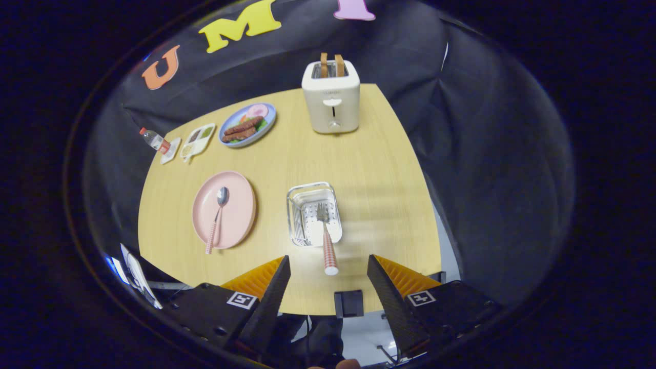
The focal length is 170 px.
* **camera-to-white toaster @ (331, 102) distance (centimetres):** 29
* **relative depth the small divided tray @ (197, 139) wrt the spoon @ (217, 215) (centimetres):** 11
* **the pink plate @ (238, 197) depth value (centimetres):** 35
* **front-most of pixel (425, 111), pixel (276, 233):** pixel (276, 233)
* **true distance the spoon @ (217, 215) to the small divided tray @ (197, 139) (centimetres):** 39
